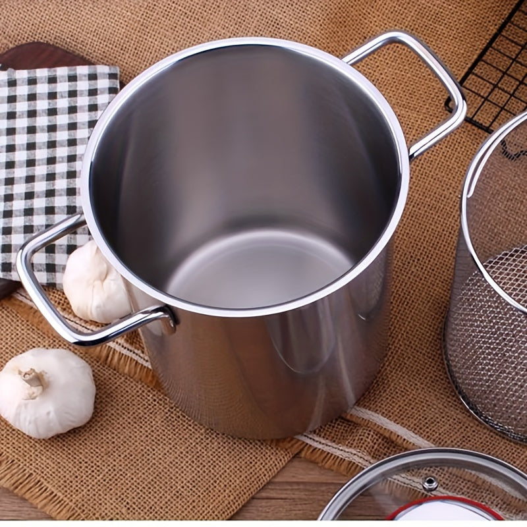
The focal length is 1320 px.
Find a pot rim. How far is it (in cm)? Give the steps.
Location: (236, 42)
Edge pixels: (80, 195), (407, 153)
Span in the image = sqrt((407 - 80)**2 + (195 - 153)**2) = 330 px
True span ~ 18.6 cm
Depth = focal length * true span / span in the image = 1320 * 18.6 / 330 = 74.4 cm
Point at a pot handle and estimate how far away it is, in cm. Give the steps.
Location: (55, 313)
Edge pixels: (20, 247), (174, 330)
Span in the image = sqrt((174 - 20)**2 + (330 - 247)**2) = 175 px
True span ~ 9.6 cm
Depth = focal length * true span / span in the image = 1320 * 9.6 / 175 = 72.4 cm
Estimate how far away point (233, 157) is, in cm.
87.5
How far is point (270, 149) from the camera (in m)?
0.870
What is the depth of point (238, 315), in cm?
69.6
